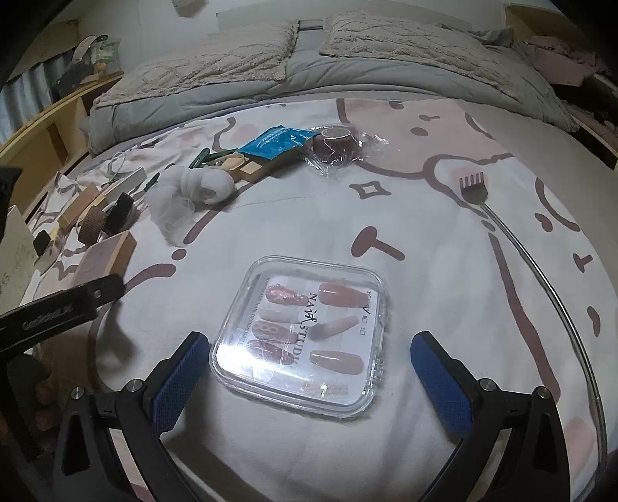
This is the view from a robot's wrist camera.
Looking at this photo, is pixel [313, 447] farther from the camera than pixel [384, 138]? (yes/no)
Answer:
No.
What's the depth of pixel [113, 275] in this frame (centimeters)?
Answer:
13.2 cm.
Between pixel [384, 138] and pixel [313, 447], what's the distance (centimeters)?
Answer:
29.2 cm.
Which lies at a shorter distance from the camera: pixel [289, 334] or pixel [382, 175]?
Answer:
Pixel [289, 334].
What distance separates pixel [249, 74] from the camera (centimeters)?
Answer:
47.7 cm.
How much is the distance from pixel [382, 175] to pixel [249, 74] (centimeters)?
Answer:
57.5 cm.
